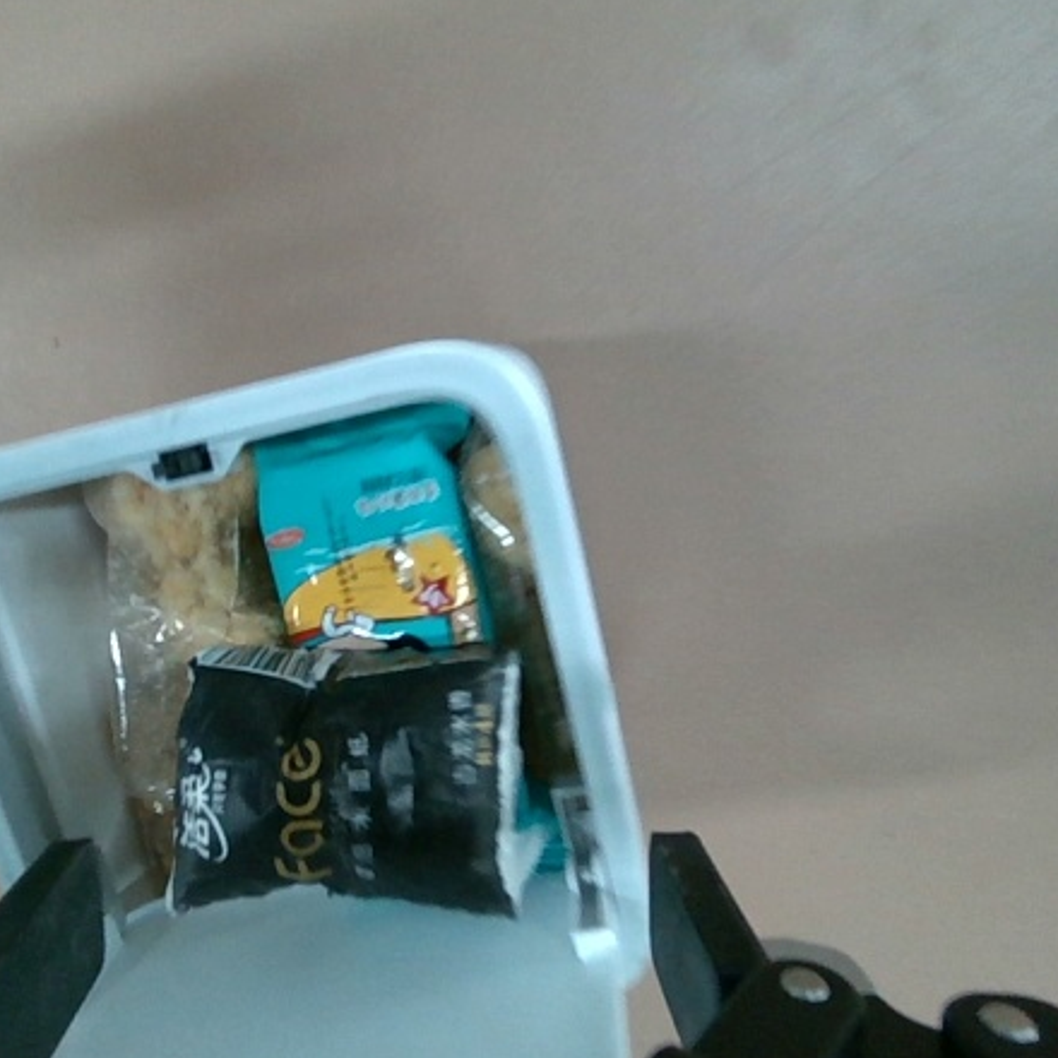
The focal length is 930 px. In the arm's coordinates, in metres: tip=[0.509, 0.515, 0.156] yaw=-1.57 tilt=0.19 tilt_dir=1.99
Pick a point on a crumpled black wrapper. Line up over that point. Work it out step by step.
Crumpled black wrapper: at (349, 780)
Spot straight below the gripper: (407, 782)
Error right in the picture ≈ -0.012 m
Error up in the picture ≈ -0.001 m
Picture right, in the arm's axes = (cos(yaw), sin(yaw)) = (cos(-1.57), sin(-1.57)) = (0.001, -1.000)
Picture up, in the arm's axes = (-sin(yaw), cos(yaw)) = (1.000, 0.001)
Move = error right · picture right + error up · picture up = -0.012 · (0.001, -1.000) + (-0.001) · (1.000, 0.001) = (-0.001, 0.012) m
New position = tip + move = (0.509, 0.515) + (-0.001, 0.012) = (0.508, 0.527) m
Length of the move = √((-0.001)² + 0.012²) = 0.012 m
Lined up to begin with (within 0.02 m)? 0.012 < 0.02, so yes
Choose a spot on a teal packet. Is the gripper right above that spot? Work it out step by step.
Teal packet: at (371, 549)
Spot straight below the gripper: (407, 782)
Error right in the picture ≈ -0.012 m
Error up in the picture ≈ 0.042 m
Picture right, in the arm's axes = (cos(yaw), sin(yaw)) = (cos(-1.57), sin(-1.57)) = (0.001, -1.000)
Picture up, in the arm's axes = (-sin(yaw), cos(yaw)) = (1.000, 0.001)
Move = error right · picture right + error up · picture up = -0.012 · (0.001, -1.000) + 0.042 · (1.000, 0.001) = (0.042, 0.012) m
New position = tip + move = (0.509, 0.515) + (0.042, 0.012) = (0.551, 0.527) m
Length of the move = √(0.042² + 0.012²) = 0.044 m
Lined up (within 0.02 m)? 0.044 ≥ 0.02, so no
